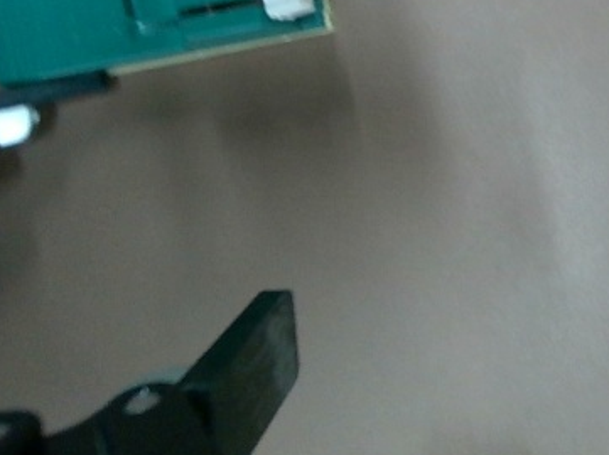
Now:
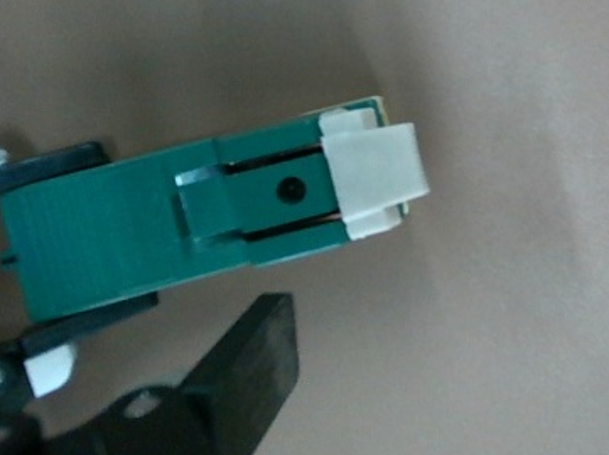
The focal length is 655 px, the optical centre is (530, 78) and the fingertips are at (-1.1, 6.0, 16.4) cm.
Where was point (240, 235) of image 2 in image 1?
[177, 16]
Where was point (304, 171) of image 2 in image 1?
out of view
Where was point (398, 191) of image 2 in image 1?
out of view
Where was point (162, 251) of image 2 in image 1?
[111, 31]
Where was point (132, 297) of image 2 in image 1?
[84, 71]
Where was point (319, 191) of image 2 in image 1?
out of view
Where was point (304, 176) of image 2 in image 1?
out of view
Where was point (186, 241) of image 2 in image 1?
[131, 22]
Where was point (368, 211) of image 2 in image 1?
out of view
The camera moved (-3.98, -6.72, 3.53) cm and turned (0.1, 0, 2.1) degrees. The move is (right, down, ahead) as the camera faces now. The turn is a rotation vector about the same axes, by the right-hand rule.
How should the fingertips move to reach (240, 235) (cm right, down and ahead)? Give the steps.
In image 1: (177, 16)
Lens distortion: small
Corrected for the turn = (177, 16) rotated by (-0.1, 0, -2.1) degrees = (175, 30)
Disparity in y = 30 - 235 = -205 px
Pixels from centre = 30 - 78 = -48 px
Depth = (focal length * move down - pixels from centre * move ahead) / disparity = (655 * (-6.72) - (-48) * 3.53) / (-205) = (-4401.6 - (-169.44)) / (-205) = -4232.16 / (-205) = 20.6 cm
Right of the camera = (x - centre x) * depth / focal length = (240 - 530) * 20.6 / 655 = -9.1 cm
Down from the camera = (y - centre y) * depth / focal length = (235 - 78) * 20.6 / 655 = 4.9 cm
From the fingertips = (right, down, depth) - fingertips = (-9.1, 4.9, 20.6) - (-1.1, 6.0, 16.4) = (-8.0, -1.1, 4.2) cm
Would the fingertips close on that exact spot? no
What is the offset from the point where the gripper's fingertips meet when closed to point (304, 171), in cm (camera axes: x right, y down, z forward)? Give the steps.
In image 1: out of view, so can't triangulate
Depth by eye ≈ 20.1 cm
Right of the camera = (x - centre x) * depth / focal length = (304 - 530) * 20.1 / 655 = -6.9 cm
Down from the camera = (y - centre y) * depth / focal length = (171 - 78) * 20.1 / 655 = 2.9 cm
From the fingertips = (right, down, depth) - fingertips = (-6.9, 2.9, 20.1) - (-1.1, 6.0, 16.4) = (-5.8, -3.1, 3.7) cm
Would the fingertips close on that exact spot? no
